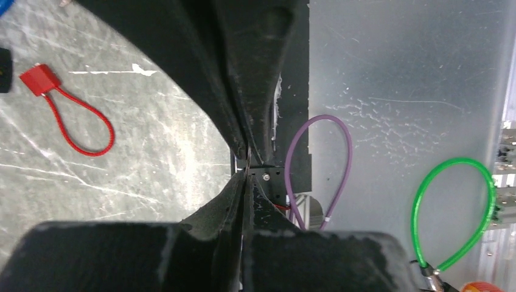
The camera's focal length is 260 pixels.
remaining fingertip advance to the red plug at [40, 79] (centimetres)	20
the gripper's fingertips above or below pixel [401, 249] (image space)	above
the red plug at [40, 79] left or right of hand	left
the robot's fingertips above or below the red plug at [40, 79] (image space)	below
